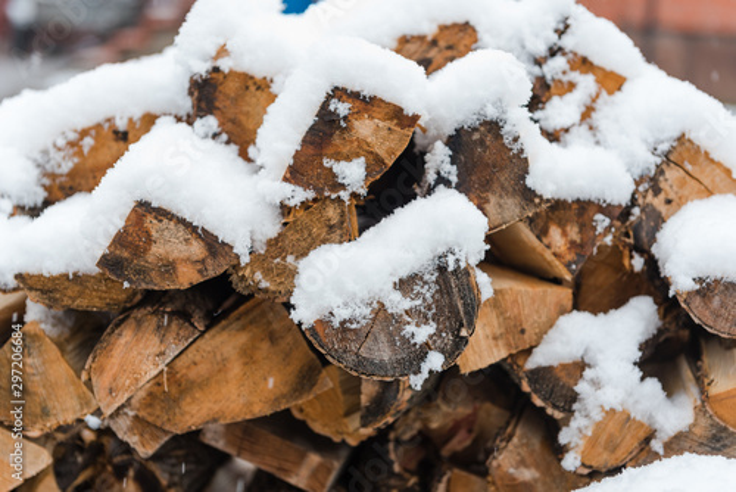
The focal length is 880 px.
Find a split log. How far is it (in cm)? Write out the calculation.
Position in the image: (234, 373)
Edges: (133, 411), (306, 343)
Size in pixels = sqrt((306 - 133)^2 + (411 - 343)^2) = 186 px
Real size: about 15.0 cm
Depth = focal length * real size / size in pixels = 880 * 15.0 / 186 = 71.0 cm
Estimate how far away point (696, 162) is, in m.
0.73
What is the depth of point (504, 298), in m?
0.69
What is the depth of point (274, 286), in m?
0.64
